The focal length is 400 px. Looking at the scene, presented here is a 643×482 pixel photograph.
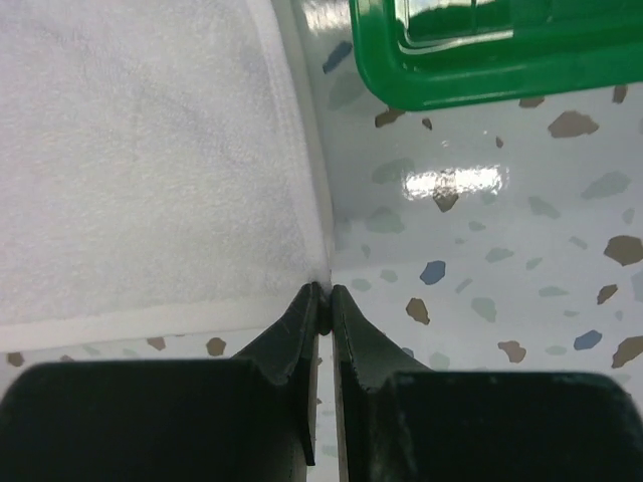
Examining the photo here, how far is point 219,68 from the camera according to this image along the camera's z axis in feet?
0.522

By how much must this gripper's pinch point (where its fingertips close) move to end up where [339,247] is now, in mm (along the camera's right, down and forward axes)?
(6, -18, 63)

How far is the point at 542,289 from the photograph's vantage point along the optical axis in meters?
0.212

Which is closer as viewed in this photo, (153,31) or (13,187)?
(153,31)

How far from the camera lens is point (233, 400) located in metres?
0.032

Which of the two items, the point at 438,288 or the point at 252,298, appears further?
the point at 438,288

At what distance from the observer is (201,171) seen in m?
0.176

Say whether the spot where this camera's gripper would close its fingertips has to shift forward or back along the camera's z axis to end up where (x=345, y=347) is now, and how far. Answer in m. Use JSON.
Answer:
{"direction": "back", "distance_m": 0.062}

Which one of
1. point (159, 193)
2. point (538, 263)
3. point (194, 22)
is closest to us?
point (194, 22)

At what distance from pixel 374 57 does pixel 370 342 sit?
8.2 centimetres

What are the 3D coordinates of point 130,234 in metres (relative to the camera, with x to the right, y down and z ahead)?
(-0.099, -0.006, 0.195)

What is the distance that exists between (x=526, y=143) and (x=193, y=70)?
0.494 feet

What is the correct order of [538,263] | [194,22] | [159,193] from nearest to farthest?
[194,22]
[159,193]
[538,263]

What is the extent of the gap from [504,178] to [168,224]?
16.3 centimetres

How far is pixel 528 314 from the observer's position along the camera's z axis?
0.220m

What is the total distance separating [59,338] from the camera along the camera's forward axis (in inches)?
9.01

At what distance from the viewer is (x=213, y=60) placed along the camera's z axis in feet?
0.521

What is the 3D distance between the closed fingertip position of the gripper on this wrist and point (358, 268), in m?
0.069

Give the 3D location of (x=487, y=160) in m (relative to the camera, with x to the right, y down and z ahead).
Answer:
(0.075, -0.041, 0.186)

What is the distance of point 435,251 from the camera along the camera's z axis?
0.208 metres

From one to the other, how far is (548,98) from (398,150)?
68 millimetres

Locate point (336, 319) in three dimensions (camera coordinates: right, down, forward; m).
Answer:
(0.002, 0.020, 0.107)

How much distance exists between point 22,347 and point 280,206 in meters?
0.200

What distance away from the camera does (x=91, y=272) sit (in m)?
0.205

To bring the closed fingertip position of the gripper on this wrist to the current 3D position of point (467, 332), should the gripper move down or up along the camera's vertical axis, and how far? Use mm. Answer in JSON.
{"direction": "down", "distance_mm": 32}

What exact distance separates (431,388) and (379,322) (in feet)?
0.661
